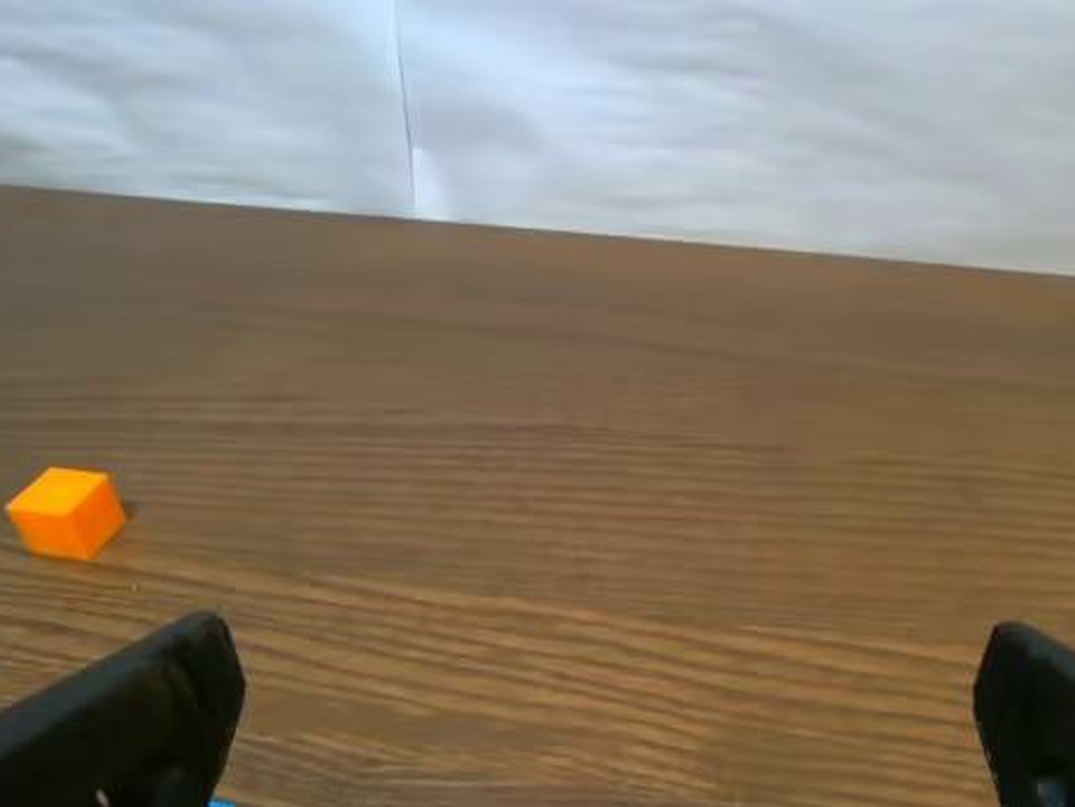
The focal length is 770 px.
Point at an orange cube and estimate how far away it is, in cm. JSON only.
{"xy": [66, 511], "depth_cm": 30.6}
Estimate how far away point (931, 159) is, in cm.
55.3
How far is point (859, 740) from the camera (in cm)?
26.1
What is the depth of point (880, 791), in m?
0.25
